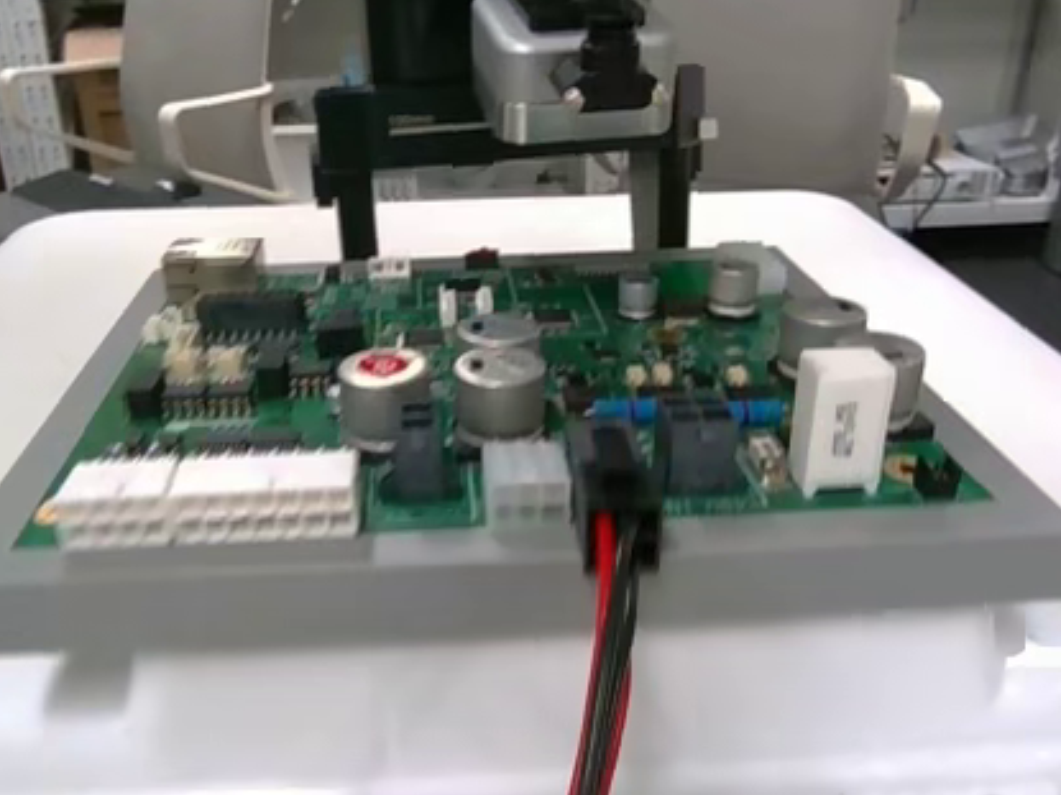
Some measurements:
The white connector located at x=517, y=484 wider than 2.5 centimeters? Answer yes or no. no
Is the white relay block located at x=839, y=420 narrow enough to fit between fingers that open to 3 centimeters? Answer yes or no. yes
in this photo, which way does the white relay block located at x=839, y=420 have to slide to end up at the white connector: right or left? left
